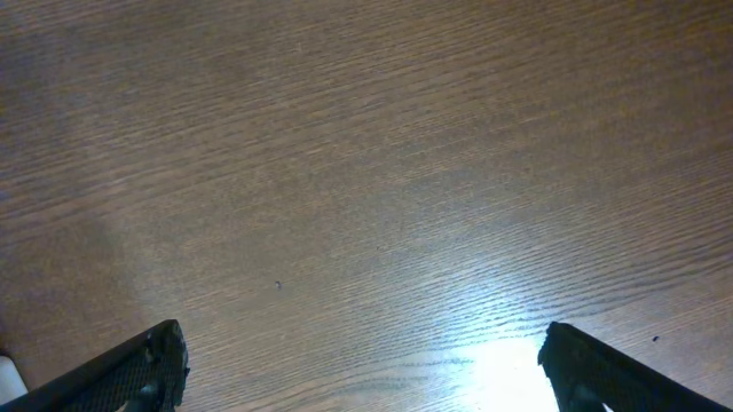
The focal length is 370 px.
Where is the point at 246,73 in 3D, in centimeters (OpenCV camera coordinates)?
(-6.8, -7.7, 21.8)

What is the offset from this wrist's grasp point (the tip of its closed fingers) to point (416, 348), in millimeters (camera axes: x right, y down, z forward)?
(36, 63, 157)

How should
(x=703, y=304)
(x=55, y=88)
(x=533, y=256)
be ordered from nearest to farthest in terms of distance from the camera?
(x=55, y=88)
(x=533, y=256)
(x=703, y=304)

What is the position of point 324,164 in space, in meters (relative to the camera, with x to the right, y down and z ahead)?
(-0.024, -0.025, 0.229)

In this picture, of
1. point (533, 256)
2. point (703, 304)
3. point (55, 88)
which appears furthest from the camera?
point (703, 304)

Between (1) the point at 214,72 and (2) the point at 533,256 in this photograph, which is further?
(2) the point at 533,256

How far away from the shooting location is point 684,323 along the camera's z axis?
0.275 m

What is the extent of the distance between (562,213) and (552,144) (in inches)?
1.87

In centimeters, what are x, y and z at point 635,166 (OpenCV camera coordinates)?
(18.8, -2.6, 25.5)

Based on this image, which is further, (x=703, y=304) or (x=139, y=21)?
(x=703, y=304)

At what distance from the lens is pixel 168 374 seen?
8.7cm

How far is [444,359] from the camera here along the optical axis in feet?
0.838

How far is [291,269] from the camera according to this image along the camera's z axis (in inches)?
9.26

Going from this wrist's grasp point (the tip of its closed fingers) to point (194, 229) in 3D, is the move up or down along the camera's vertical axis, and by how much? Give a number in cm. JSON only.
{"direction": "up", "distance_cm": 2.0}

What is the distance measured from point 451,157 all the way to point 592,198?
105mm

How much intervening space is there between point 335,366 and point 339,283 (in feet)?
0.189

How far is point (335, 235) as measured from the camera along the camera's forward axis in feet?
0.773

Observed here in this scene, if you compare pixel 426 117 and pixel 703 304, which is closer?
pixel 426 117

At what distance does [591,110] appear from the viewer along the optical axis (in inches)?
9.68

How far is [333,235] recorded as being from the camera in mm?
236

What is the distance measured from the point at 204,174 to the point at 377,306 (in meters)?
0.136

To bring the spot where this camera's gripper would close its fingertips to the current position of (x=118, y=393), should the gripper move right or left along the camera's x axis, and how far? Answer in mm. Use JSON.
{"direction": "left", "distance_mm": 46}

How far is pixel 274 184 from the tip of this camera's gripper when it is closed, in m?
0.151

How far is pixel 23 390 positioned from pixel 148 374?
0.227 metres

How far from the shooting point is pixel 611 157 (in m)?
0.252

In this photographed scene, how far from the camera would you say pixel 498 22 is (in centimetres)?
23.1

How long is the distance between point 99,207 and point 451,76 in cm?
22.7
